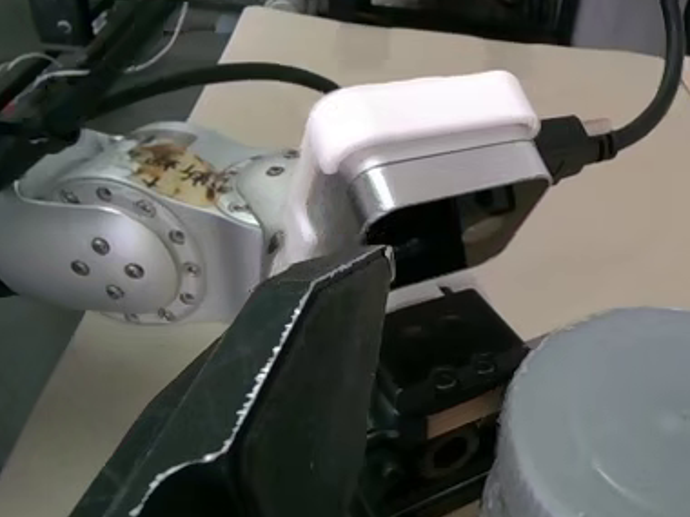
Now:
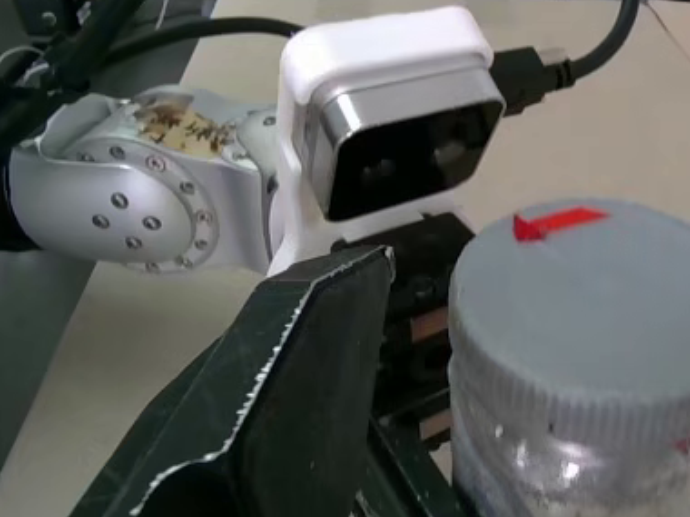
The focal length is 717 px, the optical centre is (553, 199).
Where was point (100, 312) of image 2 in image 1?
[82, 372]
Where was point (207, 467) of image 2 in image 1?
on the gripper
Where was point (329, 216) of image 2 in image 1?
hidden
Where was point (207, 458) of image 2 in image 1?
on the gripper
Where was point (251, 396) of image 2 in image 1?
on the gripper
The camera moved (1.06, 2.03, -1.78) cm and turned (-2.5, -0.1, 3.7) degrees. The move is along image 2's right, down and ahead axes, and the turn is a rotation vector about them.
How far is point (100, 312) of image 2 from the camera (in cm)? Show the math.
Match in image 1: (82, 372)
Lens distortion: small
Corrected for the turn = (82, 372) rotated by (2.5, 0.1, -3.7) degrees = (100, 369)
Shift in y = 369 - 312 = 57 px
Pixels from centre = 369 - 199 = 170 px
Depth = (focal length * move down - pixels from centre * move ahead) / shift = (717 * 2.03 - 170 * (-1.78)) / 57 = (1455.51 - (-302.6)) / 57 = 1758.11 / 57 = 30.8 cm
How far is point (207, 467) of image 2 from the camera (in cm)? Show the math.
Match in image 1: it moves with the camera, so can't triangulate
Depth by eye ≈ 5.7 cm
